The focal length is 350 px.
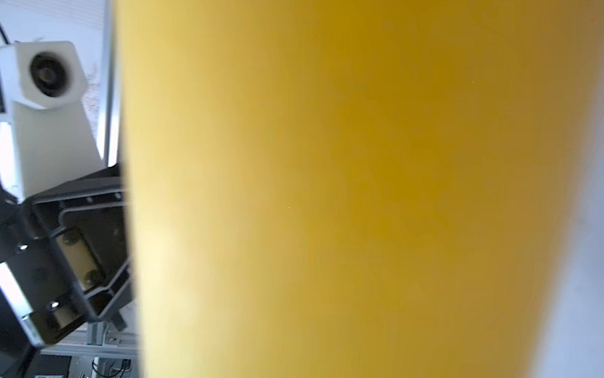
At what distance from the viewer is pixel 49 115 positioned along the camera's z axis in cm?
16.7

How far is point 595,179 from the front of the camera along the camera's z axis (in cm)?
24.6

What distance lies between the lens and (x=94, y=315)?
0.163 metres

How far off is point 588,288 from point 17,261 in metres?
0.330

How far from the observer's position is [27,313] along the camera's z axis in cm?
15.5

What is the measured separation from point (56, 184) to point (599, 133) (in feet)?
1.094

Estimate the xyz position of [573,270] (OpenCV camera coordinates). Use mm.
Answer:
(179, 50, 250)

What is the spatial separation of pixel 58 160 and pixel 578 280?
323mm

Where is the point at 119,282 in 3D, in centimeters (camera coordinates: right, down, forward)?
(-9.1, 4.3, 16.5)

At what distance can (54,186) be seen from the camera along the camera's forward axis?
0.533 ft

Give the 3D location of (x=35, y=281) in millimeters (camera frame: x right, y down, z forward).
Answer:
(-129, 41, 157)

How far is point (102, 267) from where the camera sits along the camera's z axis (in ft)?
0.533

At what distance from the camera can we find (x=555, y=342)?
25.4cm

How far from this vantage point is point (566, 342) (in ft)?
0.814

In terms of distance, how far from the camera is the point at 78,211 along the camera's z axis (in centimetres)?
15.7

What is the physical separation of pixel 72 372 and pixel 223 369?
100.1 centimetres

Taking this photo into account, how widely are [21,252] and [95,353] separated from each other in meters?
0.686
